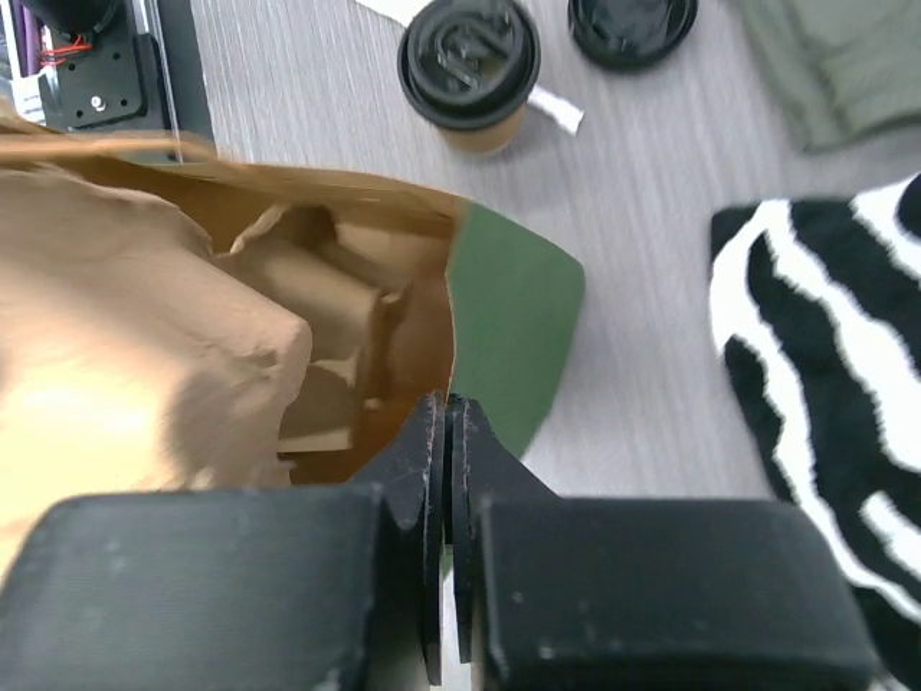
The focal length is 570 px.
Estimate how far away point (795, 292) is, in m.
0.372
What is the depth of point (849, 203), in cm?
36.3
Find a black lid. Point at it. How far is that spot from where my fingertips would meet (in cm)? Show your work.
Where the fingertips would meet: pixel (452, 413), depth: about 14.9 cm
Black lid: pixel (622, 35), depth: about 41.0 cm
Forward = object depth - fingertip depth = 41.0 - 14.9 = 26.1 cm
Right of the fingertips: about 12.0 cm
Down from the fingertips: about -24.5 cm
Distance = sqrt(forward^2 + right^2 + down^2) = sqrt(26.1^2 + 12.0^2 + (-24.5)^2) = 37.8 cm
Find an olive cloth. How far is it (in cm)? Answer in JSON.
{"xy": [839, 61], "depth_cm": 38.2}
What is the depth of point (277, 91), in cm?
45.4
